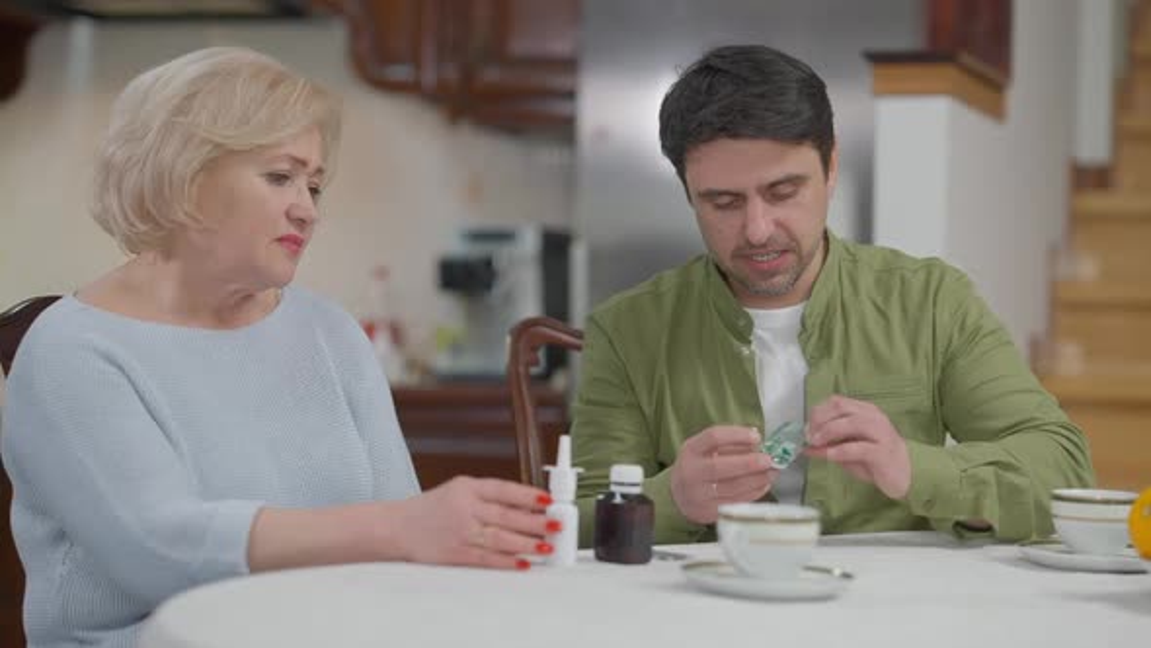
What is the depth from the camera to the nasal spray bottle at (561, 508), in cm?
220.9
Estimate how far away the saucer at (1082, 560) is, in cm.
227.0
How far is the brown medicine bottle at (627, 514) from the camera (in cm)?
223.1
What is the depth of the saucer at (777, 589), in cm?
205.6
